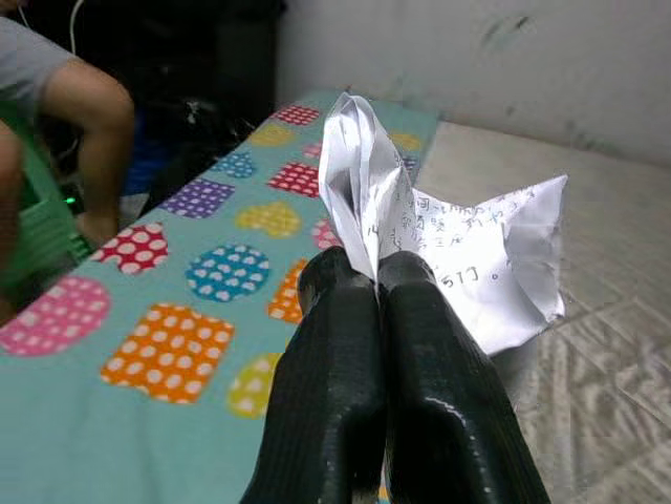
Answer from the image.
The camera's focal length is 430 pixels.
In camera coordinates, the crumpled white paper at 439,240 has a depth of 13.5 centimeters.
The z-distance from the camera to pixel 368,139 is 10.2 centimeters.
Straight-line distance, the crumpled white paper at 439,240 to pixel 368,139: 4.8 centimeters.
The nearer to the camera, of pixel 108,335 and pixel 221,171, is pixel 108,335.
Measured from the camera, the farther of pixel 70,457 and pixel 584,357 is pixel 584,357.
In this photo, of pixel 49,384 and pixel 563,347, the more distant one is pixel 563,347.
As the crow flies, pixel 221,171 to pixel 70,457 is 59.1 centimeters.
